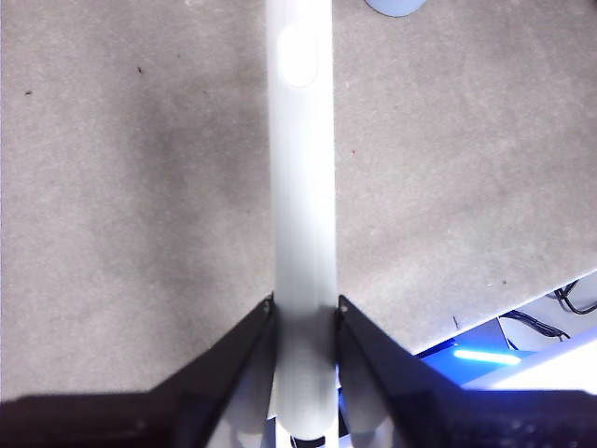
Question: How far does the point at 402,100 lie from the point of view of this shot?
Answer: Around 316 millimetres

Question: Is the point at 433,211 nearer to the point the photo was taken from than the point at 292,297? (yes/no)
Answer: No

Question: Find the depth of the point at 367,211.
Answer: Around 300 millimetres

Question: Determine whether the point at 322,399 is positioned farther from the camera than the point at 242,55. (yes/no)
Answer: No

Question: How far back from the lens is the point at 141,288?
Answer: Around 272 millimetres

